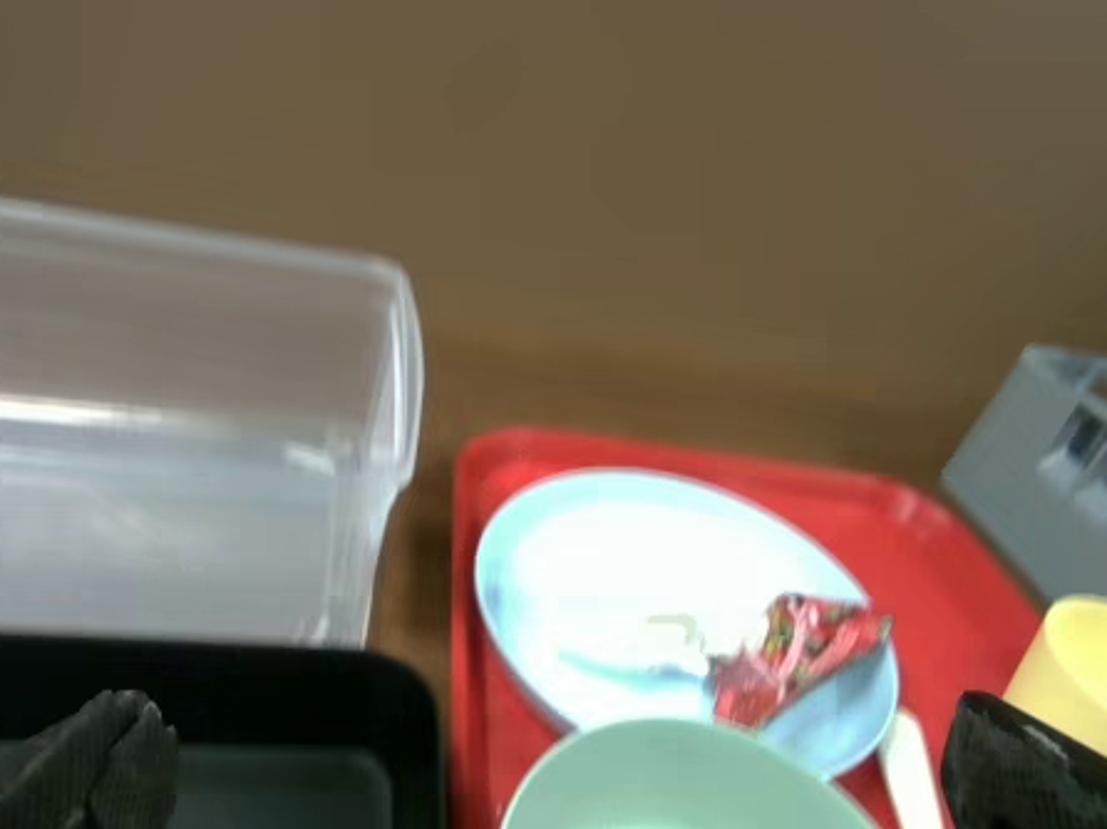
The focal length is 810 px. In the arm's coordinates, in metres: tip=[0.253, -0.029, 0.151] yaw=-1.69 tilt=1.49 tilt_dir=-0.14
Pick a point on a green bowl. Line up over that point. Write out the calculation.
Green bowl: pixel (686, 795)
Where the gripper would land: below the picture
Offset right in the picture ≈ 0.080 m
Offset up in the picture ≈ 0.110 m
Picture right, in the arm's axes = (cos(yaw), sin(yaw)) = (cos(-1.69), sin(-1.69)) = (-0.119, -0.993)
Picture up, in the arm's axes = (-sin(yaw), cos(yaw)) = (0.993, -0.119)
Move = offset right × picture right + offset up × picture up = 0.080 × (-0.119, -0.993) + 0.110 × (0.993, -0.119) = (0.100, -0.093) m
Goal = tip + move = (0.253, -0.029) + (0.100, -0.093) = (0.353, -0.122) m
Distance to move = √(0.100² + (-0.093)²) = 0.137 m
Lined up already (within 0.02 m)? 0.137 ≥ 0.02, so no
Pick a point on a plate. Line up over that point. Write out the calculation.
Plate: pixel (609, 596)
Where the gripper would land: below the picture
Offset right in the picture ≈ 0.059 m
Offset up in the picture ≈ 0.213 m
Picture right, in the arm's axes = (cos(yaw), sin(yaw)) = (cos(-1.69), sin(-1.69)) = (-0.119, -0.993)
Picture up, in the arm's axes = (-sin(yaw), cos(yaw)) = (0.993, -0.119)
Move = offset right × picture right + offset up × picture up = 0.059 × (-0.119, -0.993) + 0.213 × (0.993, -0.119) = (0.204, -0.084) m
Goal = tip + move = (0.253, -0.029) + (0.204, -0.084) = (0.457, -0.113) m
Distance to move = √(0.204² + (-0.084)²) = 0.221 m
Lined up already (within 0.02 m)? 0.221 ≥ 0.02, so no
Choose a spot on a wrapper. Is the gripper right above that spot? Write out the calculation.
Wrapper: pixel (797, 651)
Where the gripper would land: below the picture
Offset right in the picture ≈ 0.136 m
Offset up in the picture ≈ 0.182 m
Picture right, in the arm's axes = (cos(yaw), sin(yaw)) = (cos(-1.69), sin(-1.69)) = (-0.119, -0.993)
Picture up, in the arm's axes = (-sin(yaw), cos(yaw)) = (0.993, -0.119)
Move = offset right × picture right + offset up × picture up = 0.136 × (-0.119, -0.993) + 0.182 × (0.993, -0.119) = (0.165, -0.157) m
Goal = tip + move = (0.253, -0.029) + (0.165, -0.157) = (0.418, -0.186) m
Distance to move = √(0.165² + (-0.157)²) = 0.228 m
Lined up (within 0.02 m)? 0.228 ≥ 0.02, so no
